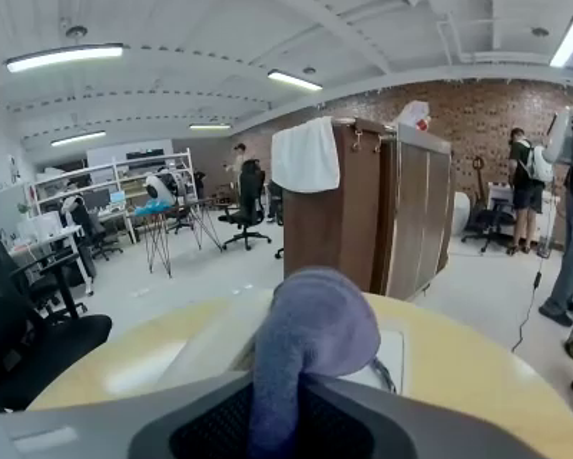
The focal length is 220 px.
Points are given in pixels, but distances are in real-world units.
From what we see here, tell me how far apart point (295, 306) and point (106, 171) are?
239.09 inches

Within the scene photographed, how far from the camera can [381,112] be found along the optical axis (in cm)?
362.2

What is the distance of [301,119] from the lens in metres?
4.869

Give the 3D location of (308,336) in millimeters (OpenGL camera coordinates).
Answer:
(11, -50, -94)

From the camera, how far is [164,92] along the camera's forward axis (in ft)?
11.604

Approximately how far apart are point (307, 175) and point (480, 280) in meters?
1.898

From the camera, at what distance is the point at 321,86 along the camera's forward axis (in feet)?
11.942

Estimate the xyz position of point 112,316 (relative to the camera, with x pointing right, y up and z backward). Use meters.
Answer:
(-1.516, -0.696, -1.448)

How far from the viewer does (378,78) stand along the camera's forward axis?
11.377ft

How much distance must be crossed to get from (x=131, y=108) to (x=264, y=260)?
4.316m

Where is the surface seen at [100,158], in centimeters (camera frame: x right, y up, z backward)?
(-440.1, 188.2, -420.9)

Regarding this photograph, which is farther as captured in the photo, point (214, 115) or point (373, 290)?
point (214, 115)

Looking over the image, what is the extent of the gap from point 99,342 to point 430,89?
470.1cm

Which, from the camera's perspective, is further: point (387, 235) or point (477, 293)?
point (477, 293)

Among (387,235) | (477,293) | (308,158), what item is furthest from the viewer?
(477,293)

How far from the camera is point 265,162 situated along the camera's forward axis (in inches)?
229.91

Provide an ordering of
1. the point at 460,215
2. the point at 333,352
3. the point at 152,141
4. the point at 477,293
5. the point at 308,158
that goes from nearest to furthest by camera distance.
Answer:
the point at 333,352 < the point at 308,158 < the point at 477,293 < the point at 460,215 < the point at 152,141

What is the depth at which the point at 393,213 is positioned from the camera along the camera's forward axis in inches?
33.39

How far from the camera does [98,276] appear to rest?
2.359 meters

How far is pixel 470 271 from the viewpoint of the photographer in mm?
1663

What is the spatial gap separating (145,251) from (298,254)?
3.350 m

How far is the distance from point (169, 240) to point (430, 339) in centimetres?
428.7

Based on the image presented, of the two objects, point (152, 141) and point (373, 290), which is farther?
point (152, 141)
